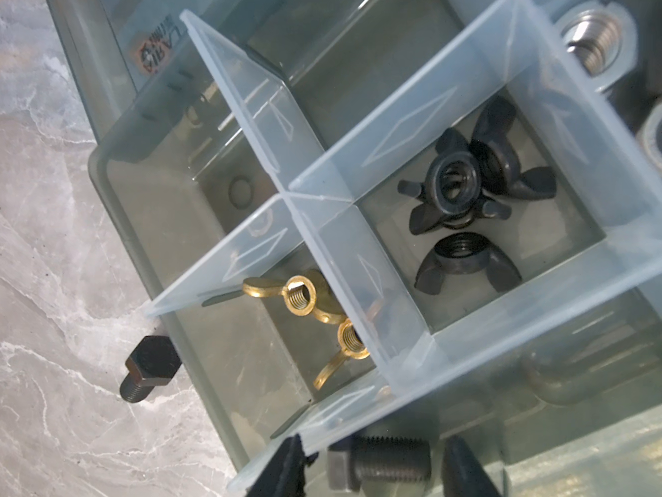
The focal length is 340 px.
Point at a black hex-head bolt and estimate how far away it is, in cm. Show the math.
Position in the image: (154, 361)
Opposite edges: (130, 355), (165, 384)
Size in the image = √((165 - 130)² + (384 - 355)²) = 45 px
Actual size ≈ 2.2 cm
Distance = focal length × actual size / size in the image = 340 × 2.2 / 45 = 16.6 cm
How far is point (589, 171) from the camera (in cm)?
9.5
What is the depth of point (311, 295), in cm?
14.8
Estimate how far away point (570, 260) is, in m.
0.123
